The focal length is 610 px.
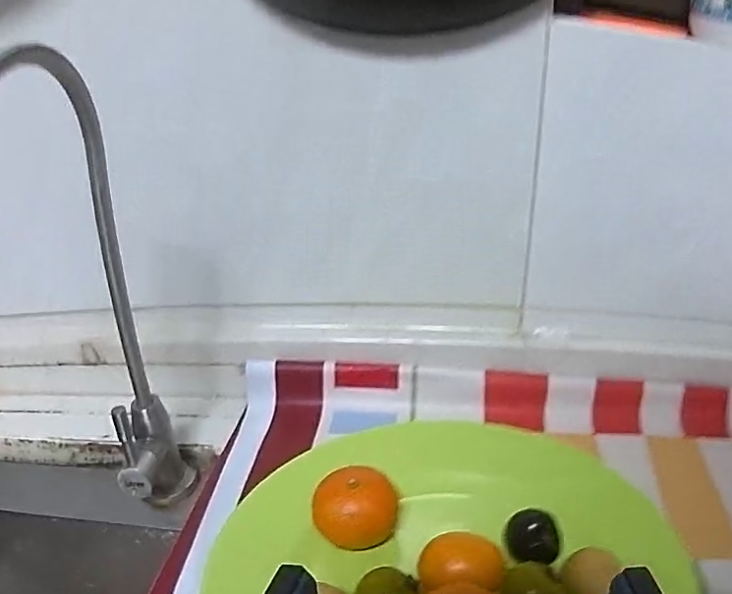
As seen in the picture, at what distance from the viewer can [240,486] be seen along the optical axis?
32.4 cm

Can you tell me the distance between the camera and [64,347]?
16.32 inches

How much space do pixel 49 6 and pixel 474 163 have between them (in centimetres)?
29.8

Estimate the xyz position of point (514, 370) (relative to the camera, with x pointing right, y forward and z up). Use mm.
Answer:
(95, 376, -46)

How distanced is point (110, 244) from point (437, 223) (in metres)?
0.189

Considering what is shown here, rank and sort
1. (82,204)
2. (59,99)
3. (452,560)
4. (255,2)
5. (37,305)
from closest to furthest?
(452,560) < (255,2) < (59,99) < (82,204) < (37,305)

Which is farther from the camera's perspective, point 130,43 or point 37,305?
point 37,305

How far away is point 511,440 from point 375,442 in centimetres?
7.5

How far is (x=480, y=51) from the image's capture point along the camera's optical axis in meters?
0.318

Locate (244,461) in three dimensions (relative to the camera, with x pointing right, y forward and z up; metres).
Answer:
(-0.074, 0.344, -0.095)

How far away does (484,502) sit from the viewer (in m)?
0.292

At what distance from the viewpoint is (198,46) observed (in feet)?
1.093

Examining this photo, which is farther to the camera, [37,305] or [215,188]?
[37,305]

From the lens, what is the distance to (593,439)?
34.7 centimetres

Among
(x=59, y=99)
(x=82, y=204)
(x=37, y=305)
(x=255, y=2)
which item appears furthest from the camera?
(x=37, y=305)

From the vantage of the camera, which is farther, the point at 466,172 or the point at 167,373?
the point at 167,373

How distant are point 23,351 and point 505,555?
15.17 inches

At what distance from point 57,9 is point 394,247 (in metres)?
0.281

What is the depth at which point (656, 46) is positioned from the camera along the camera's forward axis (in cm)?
30.0

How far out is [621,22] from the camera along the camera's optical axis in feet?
1.034

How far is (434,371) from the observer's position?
14.95 inches

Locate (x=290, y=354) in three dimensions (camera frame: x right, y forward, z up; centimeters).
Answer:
(-5.0, 39.2, -3.7)

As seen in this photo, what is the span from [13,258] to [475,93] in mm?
344
